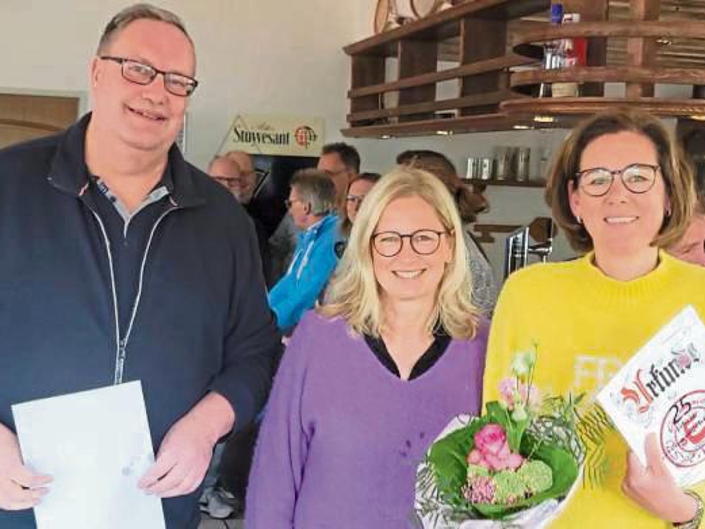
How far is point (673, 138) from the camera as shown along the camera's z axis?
67.2 inches

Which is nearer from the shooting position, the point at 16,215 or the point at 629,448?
the point at 629,448

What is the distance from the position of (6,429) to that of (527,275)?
2.94ft

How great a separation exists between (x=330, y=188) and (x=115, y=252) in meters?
2.81

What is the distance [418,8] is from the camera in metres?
5.25

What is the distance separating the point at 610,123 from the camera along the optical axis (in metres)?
1.68

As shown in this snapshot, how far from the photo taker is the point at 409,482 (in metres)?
1.76

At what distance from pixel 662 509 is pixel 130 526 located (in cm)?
86

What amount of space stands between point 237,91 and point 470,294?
421cm

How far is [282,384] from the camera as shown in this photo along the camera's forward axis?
72.2 inches

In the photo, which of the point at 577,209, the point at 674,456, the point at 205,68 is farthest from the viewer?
the point at 205,68

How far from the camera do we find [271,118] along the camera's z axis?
233 inches

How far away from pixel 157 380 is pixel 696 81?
2.17m

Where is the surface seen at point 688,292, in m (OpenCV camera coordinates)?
(0.53, 0.04, 1.56)

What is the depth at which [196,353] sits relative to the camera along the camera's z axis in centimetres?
181

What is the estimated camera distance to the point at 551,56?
349 cm

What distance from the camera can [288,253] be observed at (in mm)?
5100

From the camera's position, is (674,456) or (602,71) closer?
(674,456)

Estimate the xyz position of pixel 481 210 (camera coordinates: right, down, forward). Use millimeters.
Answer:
(434, -183, 3356)

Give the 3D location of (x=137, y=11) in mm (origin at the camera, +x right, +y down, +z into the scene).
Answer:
(-382, -449, 1776)

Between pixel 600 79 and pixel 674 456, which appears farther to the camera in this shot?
pixel 600 79

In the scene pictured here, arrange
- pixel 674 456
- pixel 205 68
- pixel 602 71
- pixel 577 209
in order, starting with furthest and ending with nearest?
pixel 205 68
pixel 602 71
pixel 577 209
pixel 674 456

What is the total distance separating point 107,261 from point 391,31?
3.93 metres
